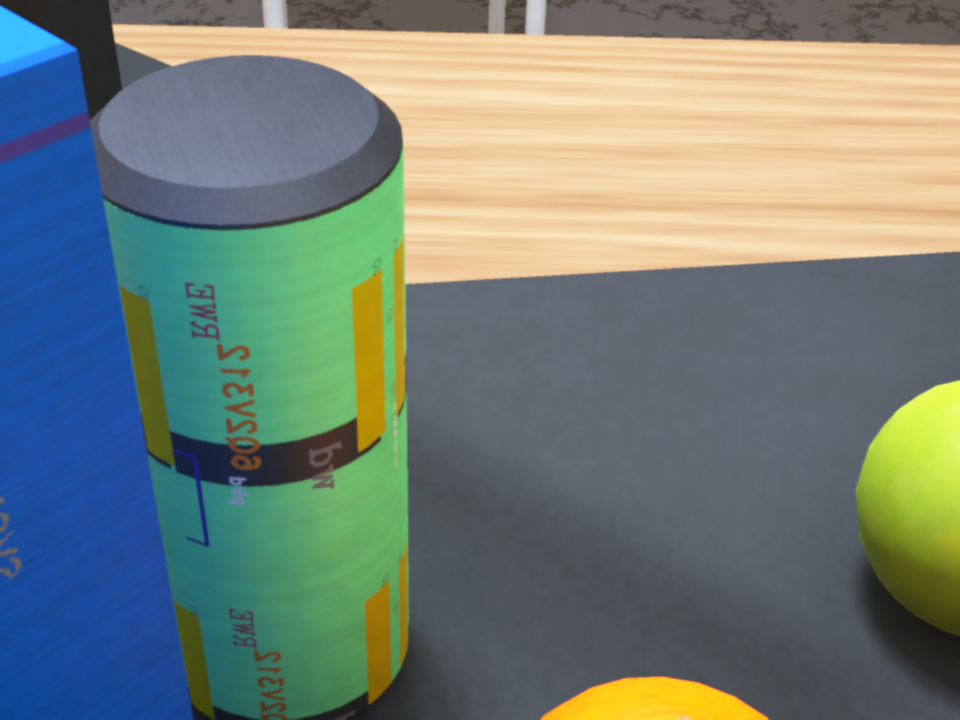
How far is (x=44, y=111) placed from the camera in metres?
0.130

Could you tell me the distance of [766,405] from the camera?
374mm

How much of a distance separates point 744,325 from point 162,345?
0.226 meters

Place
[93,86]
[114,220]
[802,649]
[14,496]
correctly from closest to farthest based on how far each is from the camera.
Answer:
[14,496] < [114,220] < [802,649] < [93,86]

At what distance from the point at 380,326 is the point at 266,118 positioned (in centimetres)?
3.9

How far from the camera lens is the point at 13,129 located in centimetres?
12.8

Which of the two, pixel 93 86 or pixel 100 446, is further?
pixel 93 86

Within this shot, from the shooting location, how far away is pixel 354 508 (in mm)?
247

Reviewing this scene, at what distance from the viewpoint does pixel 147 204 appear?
203mm

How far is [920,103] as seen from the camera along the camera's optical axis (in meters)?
0.520

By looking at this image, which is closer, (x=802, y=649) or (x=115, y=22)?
(x=802, y=649)

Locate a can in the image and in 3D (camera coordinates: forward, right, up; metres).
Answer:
[269, 372], at (0.219, -0.034, -0.002)

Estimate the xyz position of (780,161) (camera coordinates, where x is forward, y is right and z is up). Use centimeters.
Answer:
(48.2, 10.8, 7.1)

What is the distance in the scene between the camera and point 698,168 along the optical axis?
477 mm

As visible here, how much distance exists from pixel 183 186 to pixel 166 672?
7.1cm

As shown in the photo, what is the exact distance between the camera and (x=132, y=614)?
17.4 cm

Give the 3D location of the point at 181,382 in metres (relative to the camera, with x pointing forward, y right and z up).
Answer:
(0.222, -0.049, -0.004)

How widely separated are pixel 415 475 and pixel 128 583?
0.589ft
